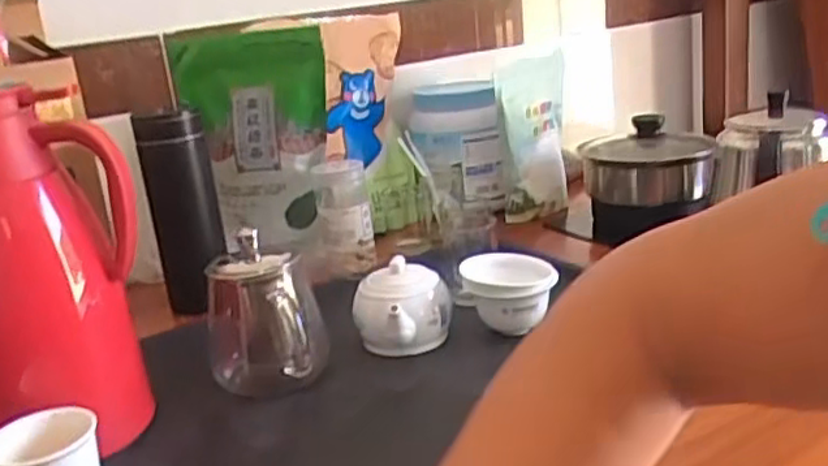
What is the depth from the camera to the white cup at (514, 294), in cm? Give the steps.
Opposite edges: (459, 274), (559, 274)
Actual span parallel to the image plane ≈ 8.1 cm
Span in the image = 559 - 459 = 100 px
Focal length ≈ 810 px
Distance from the camera = focal length * actual span / span in the image = 810 * 8.1 / 100 = 65.6 cm
